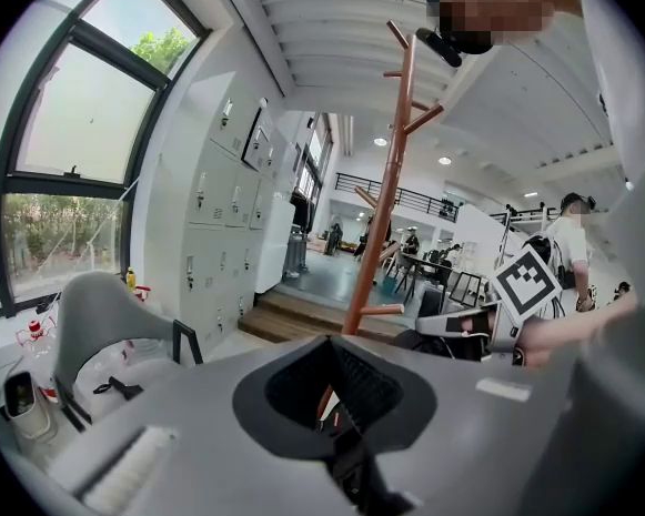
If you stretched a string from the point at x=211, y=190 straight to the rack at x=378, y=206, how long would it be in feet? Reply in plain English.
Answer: Somewhere around 3.0 feet.
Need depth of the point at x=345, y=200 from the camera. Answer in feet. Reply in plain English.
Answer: 17.3 feet.
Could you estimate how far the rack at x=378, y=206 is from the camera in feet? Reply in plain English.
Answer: Looks like 1.0 feet.
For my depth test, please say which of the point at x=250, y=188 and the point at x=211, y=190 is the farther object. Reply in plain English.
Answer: The point at x=250, y=188, it's more distant.
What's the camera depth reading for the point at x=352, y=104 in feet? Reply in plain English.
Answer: It's about 5.0 feet away.
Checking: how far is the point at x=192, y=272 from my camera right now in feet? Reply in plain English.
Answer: The point at x=192, y=272 sits about 2.7 feet away.
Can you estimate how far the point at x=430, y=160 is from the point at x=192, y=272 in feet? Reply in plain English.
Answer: About 20.4 feet apart.
